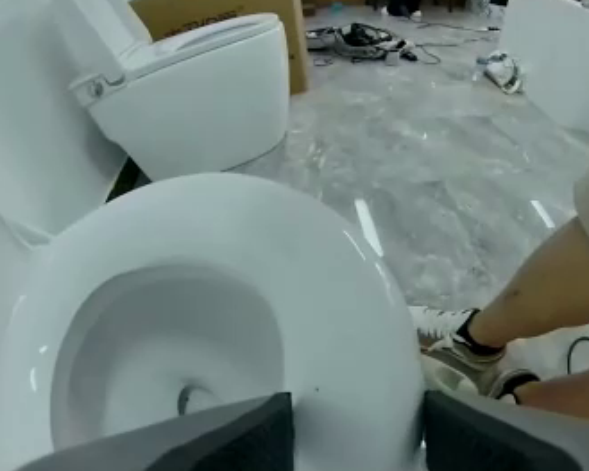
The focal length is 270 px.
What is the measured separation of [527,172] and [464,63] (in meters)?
1.123

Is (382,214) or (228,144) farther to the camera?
(228,144)

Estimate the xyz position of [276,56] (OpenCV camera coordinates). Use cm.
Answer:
(-8.0, -58.8, 83.3)

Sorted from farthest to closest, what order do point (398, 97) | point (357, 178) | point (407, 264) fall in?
point (398, 97) → point (357, 178) → point (407, 264)

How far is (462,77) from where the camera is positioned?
1275mm

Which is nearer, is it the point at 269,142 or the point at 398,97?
the point at 269,142

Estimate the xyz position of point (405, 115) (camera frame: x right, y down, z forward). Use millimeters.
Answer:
(470, -549, 1094)

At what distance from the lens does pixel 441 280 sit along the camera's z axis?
0.619m

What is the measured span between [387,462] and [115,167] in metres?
1.345

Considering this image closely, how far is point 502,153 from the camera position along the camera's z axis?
2.794ft

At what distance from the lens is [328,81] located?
1.424m

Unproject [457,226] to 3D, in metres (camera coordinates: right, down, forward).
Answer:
(0.475, -0.035, 0.701)

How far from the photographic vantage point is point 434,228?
2.351ft

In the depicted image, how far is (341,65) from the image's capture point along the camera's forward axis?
1556 millimetres

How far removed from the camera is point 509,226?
658mm

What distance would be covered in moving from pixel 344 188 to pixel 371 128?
1.262ft

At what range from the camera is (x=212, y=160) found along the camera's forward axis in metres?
1.035

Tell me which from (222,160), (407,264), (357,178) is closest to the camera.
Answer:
(407,264)

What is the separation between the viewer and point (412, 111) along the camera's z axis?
1.107 m

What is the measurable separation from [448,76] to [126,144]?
1.620 metres

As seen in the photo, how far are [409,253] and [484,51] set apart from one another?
2.011 m

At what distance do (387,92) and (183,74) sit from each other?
0.963 meters

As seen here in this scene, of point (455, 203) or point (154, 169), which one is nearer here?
point (455, 203)
